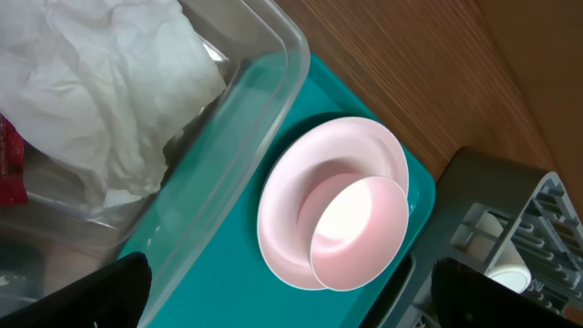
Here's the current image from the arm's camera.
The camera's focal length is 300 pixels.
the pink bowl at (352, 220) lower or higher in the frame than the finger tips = higher
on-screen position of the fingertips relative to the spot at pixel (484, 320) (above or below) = above
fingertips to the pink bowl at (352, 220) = 10 inches
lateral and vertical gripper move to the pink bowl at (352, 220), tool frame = 3 inches to the right / 5 inches down
